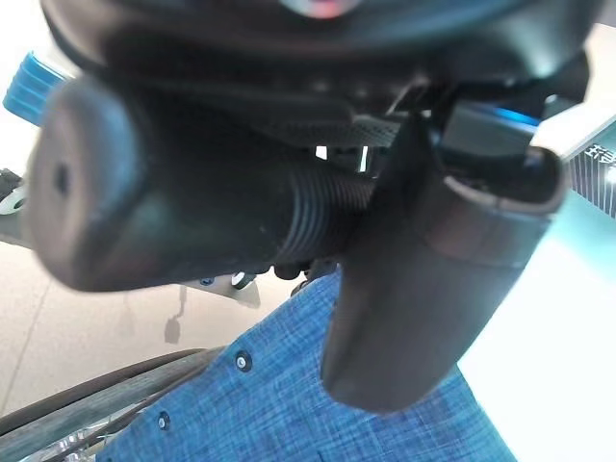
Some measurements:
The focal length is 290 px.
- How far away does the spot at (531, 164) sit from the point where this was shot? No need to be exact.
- Estimated at 6 cm.
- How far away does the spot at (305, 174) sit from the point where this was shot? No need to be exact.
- Estimated at 6 cm.
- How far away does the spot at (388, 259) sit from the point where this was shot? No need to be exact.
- Estimated at 6 cm.
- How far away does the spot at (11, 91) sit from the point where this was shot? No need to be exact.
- Estimated at 46 cm.
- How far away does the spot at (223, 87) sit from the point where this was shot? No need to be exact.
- Estimated at 5 cm.
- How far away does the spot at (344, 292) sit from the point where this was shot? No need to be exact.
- Estimated at 8 cm.
